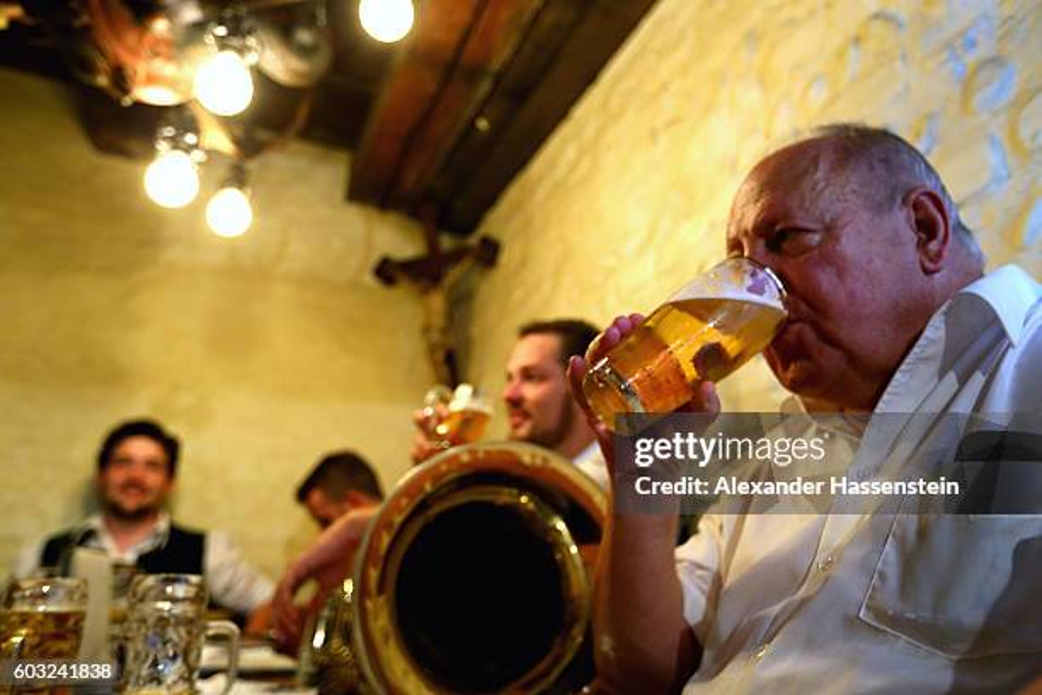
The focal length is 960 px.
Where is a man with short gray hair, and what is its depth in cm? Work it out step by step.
Pixel: (872, 365)
Edges: (790, 692), (913, 150)
Apparent size = sqrt((913 - 790)^2 + (692 - 150)^2) = 556 px
True size ≈ 59.9 cm
Distance from the camera = focal length * true size / apparent size = 960 * 59.9 / 556 = 103.4 cm
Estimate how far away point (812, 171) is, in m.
1.074
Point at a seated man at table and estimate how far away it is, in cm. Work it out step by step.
Pixel: (526, 425)
Edges: (274, 602), (595, 336)
Apparent size = sqrt((595 - 274)^2 + (602 - 336)^2) = 417 px
True size ≈ 75.4 cm
Distance from the camera = focal length * true size / apparent size = 960 * 75.4 / 417 = 173.6 cm
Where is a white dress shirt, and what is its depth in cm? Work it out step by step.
Pixel: (215, 564)
Edges: (24, 547), (273, 585)
Apparent size = sqrt((273 - 24)^2 + (585 - 547)^2) = 252 px
True size ≈ 65.8 cm
Distance from the camera = focal length * true size / apparent size = 960 * 65.8 / 252 = 250.7 cm
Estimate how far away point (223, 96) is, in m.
1.819
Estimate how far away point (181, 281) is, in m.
2.779
